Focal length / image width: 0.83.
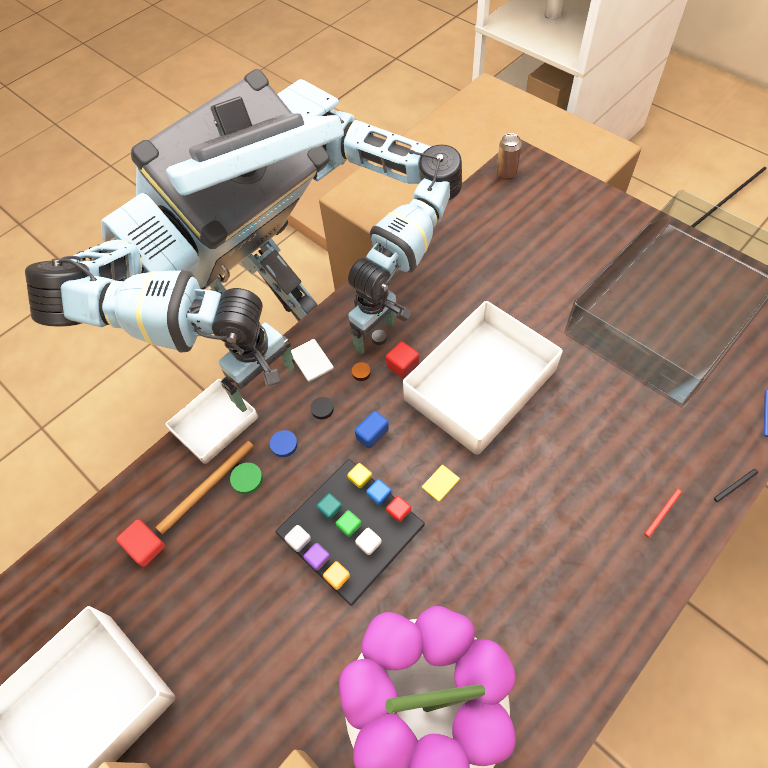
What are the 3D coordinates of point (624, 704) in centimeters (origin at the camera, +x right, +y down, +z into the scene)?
(67.7, 90.3, 181.2)

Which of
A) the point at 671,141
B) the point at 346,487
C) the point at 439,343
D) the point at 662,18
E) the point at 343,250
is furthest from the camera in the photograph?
the point at 671,141

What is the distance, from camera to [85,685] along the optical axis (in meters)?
1.20

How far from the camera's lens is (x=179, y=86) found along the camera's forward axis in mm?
3401

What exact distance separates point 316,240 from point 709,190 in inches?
68.29

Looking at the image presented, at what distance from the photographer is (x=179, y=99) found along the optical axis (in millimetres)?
3343

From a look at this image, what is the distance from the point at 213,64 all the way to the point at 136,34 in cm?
58.6

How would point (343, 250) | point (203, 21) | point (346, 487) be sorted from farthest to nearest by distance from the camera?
point (203, 21) → point (343, 250) → point (346, 487)

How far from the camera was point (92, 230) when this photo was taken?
113.43 inches

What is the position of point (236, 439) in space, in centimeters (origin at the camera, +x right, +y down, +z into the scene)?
(-33.2, 12.5, 144.9)

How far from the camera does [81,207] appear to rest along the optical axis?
2961 mm

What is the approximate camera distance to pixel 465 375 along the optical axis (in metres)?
1.50

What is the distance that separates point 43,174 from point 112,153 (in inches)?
13.21

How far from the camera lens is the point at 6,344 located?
2.57 meters

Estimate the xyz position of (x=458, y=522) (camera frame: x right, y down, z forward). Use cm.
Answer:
(15.3, 28.5, 132.6)

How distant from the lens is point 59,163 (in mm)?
3128

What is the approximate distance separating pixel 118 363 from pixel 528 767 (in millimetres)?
2034

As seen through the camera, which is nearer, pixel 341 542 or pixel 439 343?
pixel 341 542

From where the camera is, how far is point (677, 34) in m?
3.29

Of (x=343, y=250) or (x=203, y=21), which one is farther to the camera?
(x=203, y=21)

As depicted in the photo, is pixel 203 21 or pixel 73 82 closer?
pixel 73 82

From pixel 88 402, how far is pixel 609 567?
195.4cm

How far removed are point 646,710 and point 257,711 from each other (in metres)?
1.20
